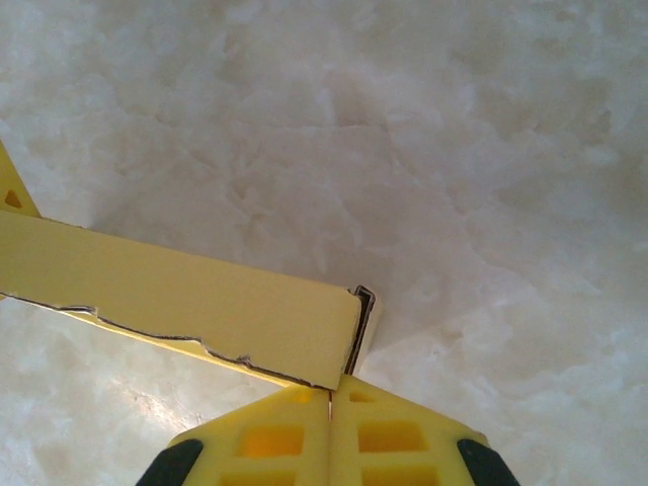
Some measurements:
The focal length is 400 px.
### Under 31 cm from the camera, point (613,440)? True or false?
True

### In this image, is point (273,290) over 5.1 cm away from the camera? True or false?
True

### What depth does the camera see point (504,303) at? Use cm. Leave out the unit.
22.1

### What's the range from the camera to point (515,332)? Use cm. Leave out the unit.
21.8

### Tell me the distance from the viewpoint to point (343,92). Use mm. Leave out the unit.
249

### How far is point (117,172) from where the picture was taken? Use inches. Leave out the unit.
10.6

